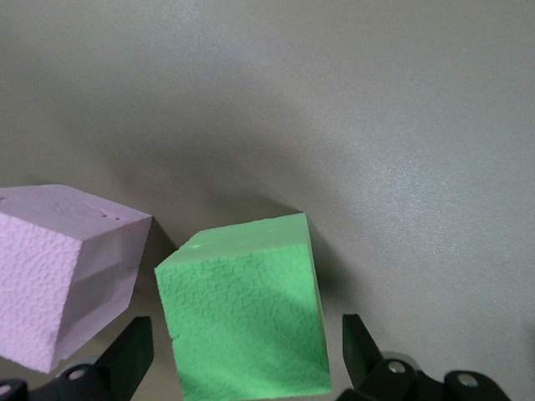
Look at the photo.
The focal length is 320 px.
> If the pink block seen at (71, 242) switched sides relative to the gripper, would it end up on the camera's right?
Yes.
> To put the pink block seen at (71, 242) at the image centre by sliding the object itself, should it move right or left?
Right.
